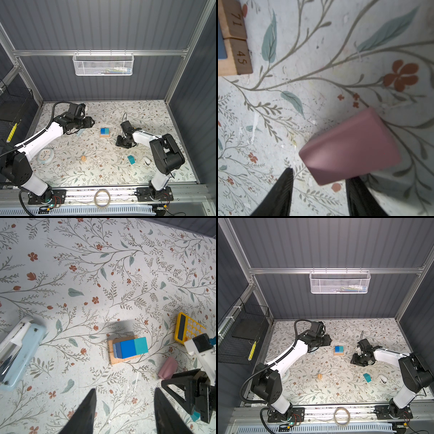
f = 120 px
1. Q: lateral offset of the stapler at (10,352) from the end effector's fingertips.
left by 17.6 centimetres
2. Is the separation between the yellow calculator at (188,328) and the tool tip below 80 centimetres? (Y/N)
Y
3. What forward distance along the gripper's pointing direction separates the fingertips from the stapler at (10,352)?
9.1 centimetres
